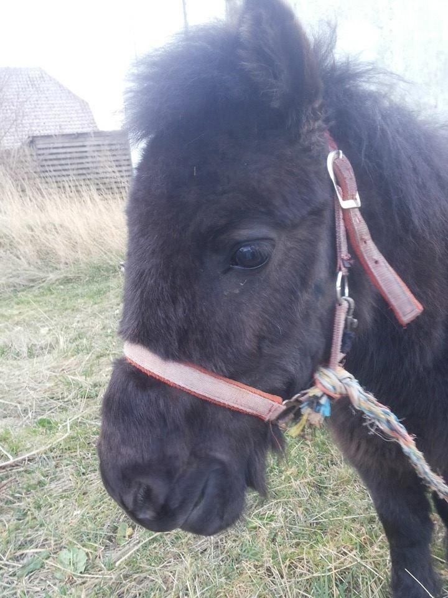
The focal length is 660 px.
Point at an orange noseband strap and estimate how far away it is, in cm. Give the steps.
Pixel: (205, 384)
Opposite edges: (124, 353), (280, 413)
Apparent size = sqrt((280 - 124)^2 + (413 - 353)^2) = 167 px
True size ≈ 14.6 cm
Depth = focal length * true size / apparent size = 660 * 14.6 / 167 = 57.7 cm
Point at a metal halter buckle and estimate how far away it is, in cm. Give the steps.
Pixel: (336, 187)
Opposite edges: (330, 152), (350, 208)
Apparent size = sqrt((350 - 330)^2 + (208 - 152)^2) = 59 px
True size ≈ 5.4 cm
Depth = focal length * true size / apparent size = 660 * 5.4 / 59 = 60.4 cm
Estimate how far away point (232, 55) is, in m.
0.589
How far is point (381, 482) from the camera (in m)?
0.781
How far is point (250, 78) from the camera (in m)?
0.578
